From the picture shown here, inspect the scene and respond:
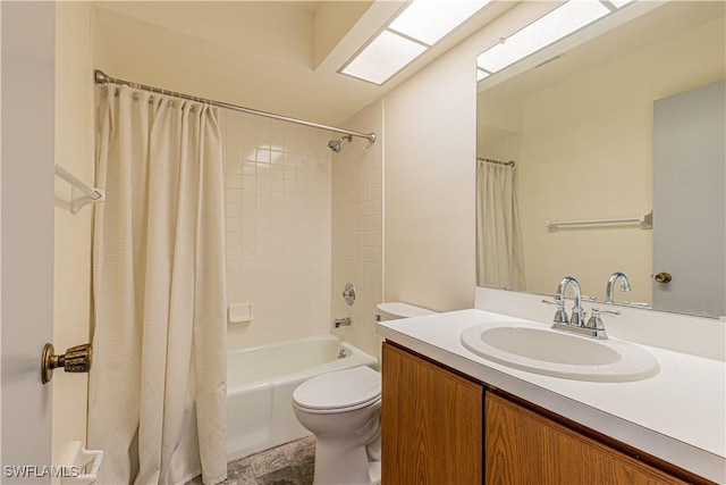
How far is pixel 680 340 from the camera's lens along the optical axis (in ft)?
2.77

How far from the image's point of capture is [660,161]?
3.01ft

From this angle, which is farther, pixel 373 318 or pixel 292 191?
pixel 292 191

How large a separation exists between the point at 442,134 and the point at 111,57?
178 cm

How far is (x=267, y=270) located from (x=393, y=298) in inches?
42.4

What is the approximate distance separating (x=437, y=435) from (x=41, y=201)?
3.37 ft

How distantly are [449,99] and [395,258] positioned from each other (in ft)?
3.14

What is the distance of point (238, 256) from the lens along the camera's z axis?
2.34 meters

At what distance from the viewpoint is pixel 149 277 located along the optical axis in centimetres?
149

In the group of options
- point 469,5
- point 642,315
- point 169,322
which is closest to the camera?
point 642,315

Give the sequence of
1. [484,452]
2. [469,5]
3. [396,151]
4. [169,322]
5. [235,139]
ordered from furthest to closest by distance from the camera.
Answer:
[235,139] > [396,151] > [169,322] > [469,5] > [484,452]

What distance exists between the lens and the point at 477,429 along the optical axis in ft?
2.56

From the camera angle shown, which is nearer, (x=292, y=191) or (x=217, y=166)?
(x=217, y=166)

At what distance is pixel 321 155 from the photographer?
2707mm

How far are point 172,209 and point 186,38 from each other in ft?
2.73

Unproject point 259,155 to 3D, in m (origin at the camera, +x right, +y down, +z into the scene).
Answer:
(-0.82, -0.69, 2.42)

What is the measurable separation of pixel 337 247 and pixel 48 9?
2226mm

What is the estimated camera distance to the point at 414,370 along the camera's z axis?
983 millimetres

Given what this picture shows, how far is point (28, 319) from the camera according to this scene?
41cm

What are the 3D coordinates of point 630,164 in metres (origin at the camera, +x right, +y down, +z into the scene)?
(0.85, -0.25, 0.98)

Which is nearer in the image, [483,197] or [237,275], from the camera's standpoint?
[483,197]

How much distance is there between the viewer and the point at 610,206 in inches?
40.3

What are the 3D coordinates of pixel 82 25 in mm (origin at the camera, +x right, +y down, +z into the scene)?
(-1049, -809, 1146)
